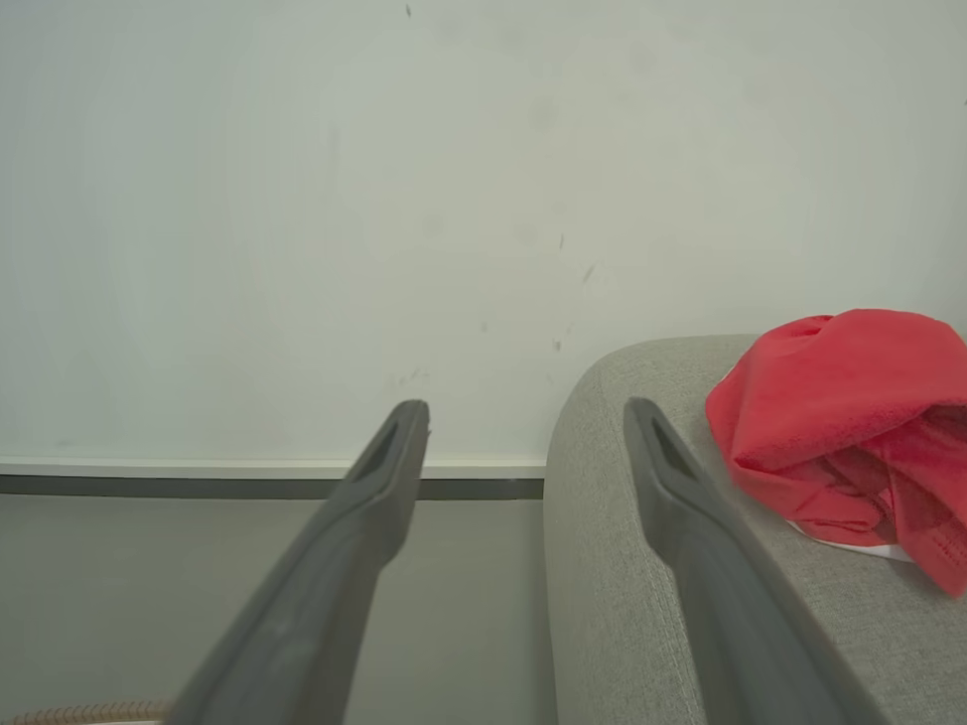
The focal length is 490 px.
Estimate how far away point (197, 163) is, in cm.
48.0
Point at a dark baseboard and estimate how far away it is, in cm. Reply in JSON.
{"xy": [459, 489], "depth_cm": 70.9}
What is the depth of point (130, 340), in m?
0.57
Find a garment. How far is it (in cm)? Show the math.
Location: (871, 439)
Opposite edges: (882, 544), (965, 345)
Size in the image = √((965 − 882)² + (544 − 345)²) = 216 px
Actual size ≈ 10.1 cm
Depth = focal length × actual size / size in the image = 490 × 10.1 / 216 = 22.9 cm
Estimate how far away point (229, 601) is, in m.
0.57
